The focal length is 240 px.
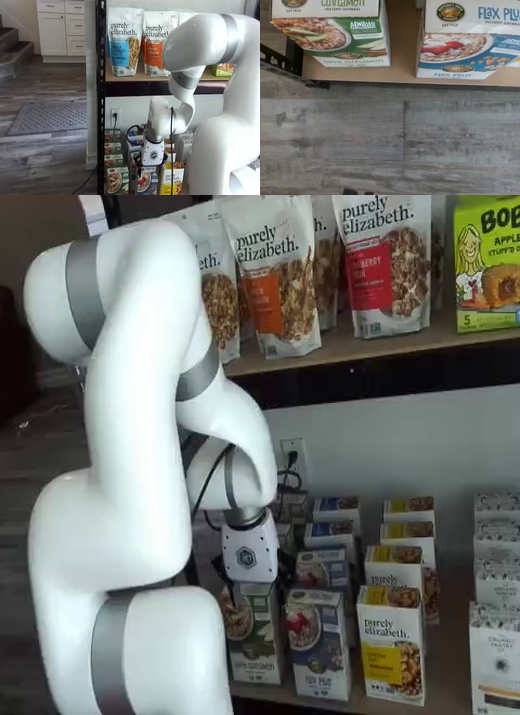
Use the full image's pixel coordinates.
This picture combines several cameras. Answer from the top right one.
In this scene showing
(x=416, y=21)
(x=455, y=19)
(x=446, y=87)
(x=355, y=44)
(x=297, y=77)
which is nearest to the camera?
(x=455, y=19)

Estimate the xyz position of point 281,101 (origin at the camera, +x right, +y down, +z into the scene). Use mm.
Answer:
(-255, -1, 563)

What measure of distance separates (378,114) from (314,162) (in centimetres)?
17.9

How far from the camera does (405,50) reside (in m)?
0.470

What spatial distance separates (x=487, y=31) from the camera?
26.1 centimetres

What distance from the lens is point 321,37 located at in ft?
1.043

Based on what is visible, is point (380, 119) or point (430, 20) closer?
point (430, 20)

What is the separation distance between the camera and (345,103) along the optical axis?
55.3 cm

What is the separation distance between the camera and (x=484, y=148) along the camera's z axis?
525 millimetres

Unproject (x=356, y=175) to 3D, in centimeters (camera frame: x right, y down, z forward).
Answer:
(-8.0, 16.1, 54.0)

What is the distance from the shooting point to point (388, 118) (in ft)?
1.784

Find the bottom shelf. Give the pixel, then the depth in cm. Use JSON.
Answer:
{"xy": [402, 73], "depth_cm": 47.0}

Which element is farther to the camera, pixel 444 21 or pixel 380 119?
pixel 380 119

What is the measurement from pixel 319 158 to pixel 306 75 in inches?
7.46

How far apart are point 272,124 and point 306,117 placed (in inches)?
3.18

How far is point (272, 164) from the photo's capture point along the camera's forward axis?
0.554 metres

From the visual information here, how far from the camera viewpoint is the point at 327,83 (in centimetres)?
54.0

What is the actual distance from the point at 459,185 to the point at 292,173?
367mm
